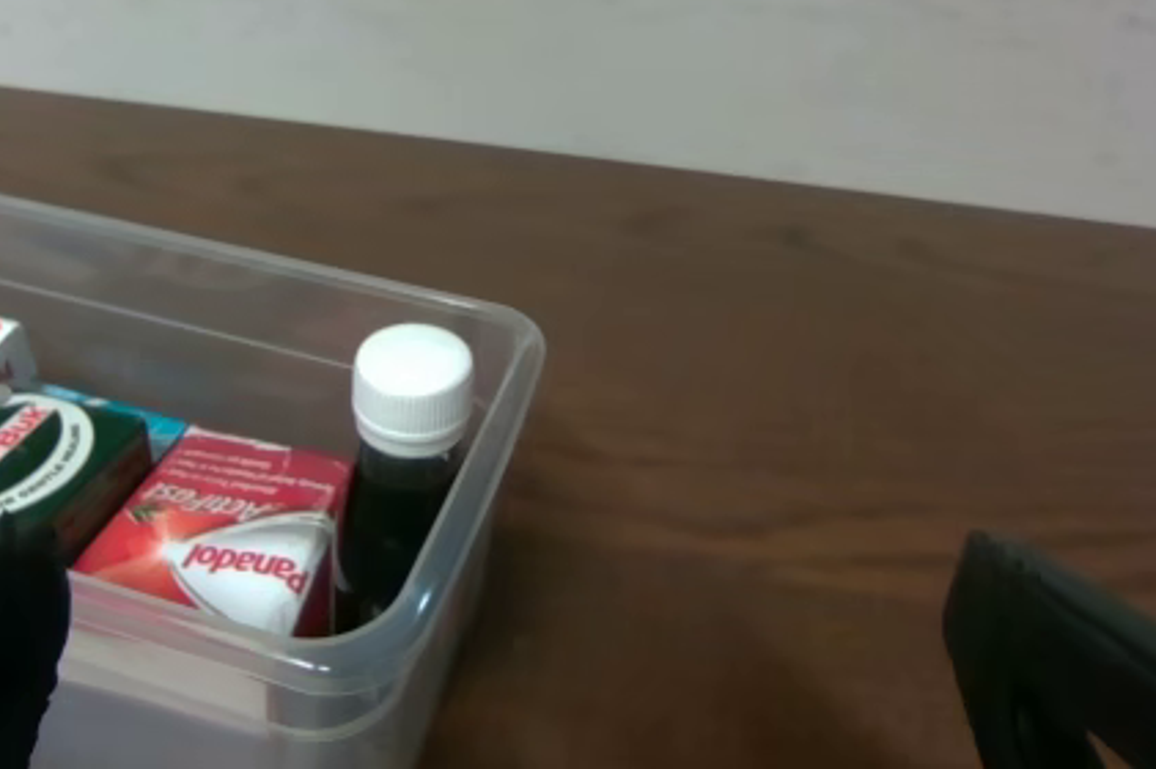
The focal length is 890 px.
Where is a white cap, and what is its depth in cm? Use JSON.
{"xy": [413, 358], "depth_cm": 21.6}
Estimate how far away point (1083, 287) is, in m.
0.508
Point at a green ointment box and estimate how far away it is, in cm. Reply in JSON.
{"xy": [39, 457], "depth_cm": 26.0}
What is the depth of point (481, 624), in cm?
29.0
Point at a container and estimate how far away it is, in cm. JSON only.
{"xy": [193, 328], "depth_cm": 31.0}
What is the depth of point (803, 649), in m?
0.289
